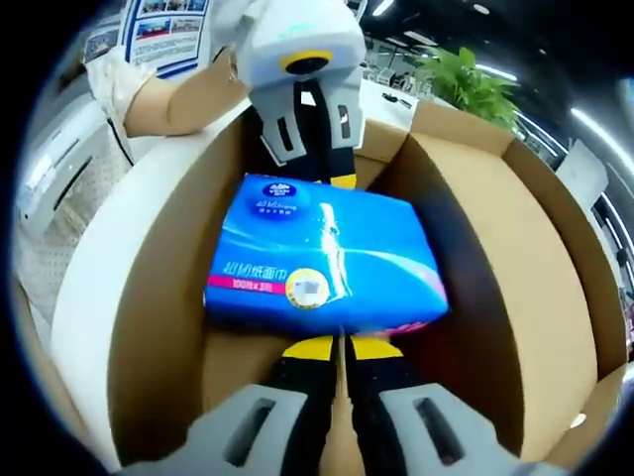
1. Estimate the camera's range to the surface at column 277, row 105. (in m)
0.118 meters
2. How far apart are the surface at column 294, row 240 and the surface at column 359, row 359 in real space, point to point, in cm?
6.4 centimeters
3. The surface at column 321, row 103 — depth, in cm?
12.5 centimeters
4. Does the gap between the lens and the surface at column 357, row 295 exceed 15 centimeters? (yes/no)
no
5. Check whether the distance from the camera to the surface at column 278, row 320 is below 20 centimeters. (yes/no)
yes
